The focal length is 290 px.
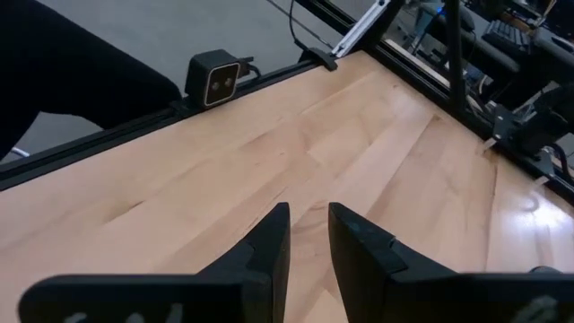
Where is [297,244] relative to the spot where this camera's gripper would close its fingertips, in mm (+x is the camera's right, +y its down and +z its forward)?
(-1, 49, 134)

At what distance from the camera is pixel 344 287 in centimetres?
9.0

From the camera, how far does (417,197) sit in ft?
1.158

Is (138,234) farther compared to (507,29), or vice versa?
(507,29)

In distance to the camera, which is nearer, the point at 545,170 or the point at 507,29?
the point at 545,170

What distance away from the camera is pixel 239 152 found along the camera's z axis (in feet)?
0.936

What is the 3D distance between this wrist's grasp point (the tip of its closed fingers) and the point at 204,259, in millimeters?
128

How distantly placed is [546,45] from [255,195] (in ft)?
3.257

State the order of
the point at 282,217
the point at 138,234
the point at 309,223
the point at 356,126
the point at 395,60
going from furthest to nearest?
the point at 395,60
the point at 356,126
the point at 309,223
the point at 138,234
the point at 282,217

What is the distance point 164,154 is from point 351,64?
0.412m

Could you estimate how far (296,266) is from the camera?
0.754 ft

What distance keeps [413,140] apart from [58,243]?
43.8cm

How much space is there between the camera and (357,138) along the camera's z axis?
386mm

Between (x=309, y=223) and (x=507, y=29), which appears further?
(x=507, y=29)

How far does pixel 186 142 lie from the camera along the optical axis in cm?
26.8

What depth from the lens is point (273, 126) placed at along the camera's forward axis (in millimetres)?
334

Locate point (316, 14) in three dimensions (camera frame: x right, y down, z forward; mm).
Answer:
(66, -325, 631)

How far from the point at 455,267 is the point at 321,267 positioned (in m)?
0.161

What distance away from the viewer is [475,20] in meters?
0.908

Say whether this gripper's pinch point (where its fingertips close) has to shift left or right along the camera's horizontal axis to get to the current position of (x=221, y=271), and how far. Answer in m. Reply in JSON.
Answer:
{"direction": "left", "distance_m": 0.023}

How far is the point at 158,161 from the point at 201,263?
0.095m

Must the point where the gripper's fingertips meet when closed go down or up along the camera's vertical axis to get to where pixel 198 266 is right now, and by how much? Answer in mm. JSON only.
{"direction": "down", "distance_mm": 53}

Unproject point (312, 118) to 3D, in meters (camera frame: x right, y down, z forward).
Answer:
(0.034, -0.057, 0.374)

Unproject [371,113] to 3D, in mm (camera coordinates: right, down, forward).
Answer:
(133, -77, 449)

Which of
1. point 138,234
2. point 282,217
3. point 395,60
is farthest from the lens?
point 395,60

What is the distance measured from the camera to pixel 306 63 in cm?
47.6

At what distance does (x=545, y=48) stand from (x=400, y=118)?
26.19 inches
